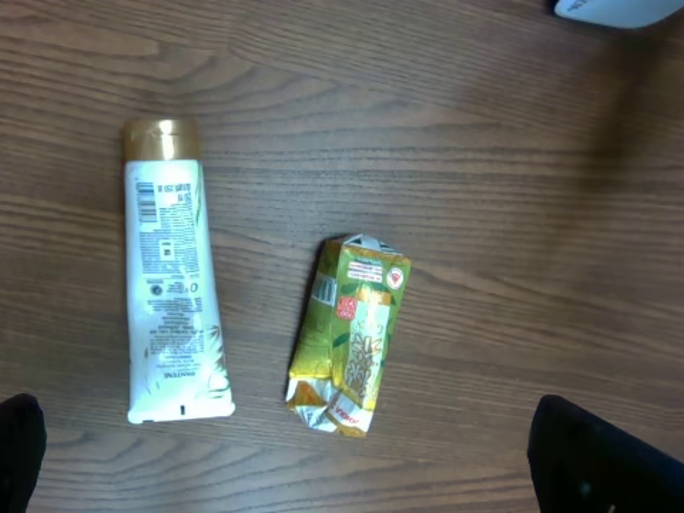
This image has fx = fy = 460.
Determine whether the gripper is lined up with the barcode at column 144, row 187 to a tolerance of 2 inches. Write 1 for yes and 0 for no. -> 0
Is the barcode at column 144, row 187 beyond where the jaws end up after a 20 inches advance along their pointing direction? Write 1 for yes and 0 for no. -> 0
how much distance between gripper fingers and the white tube at column 180, row 378
Use inches. -> ~9.6 inches
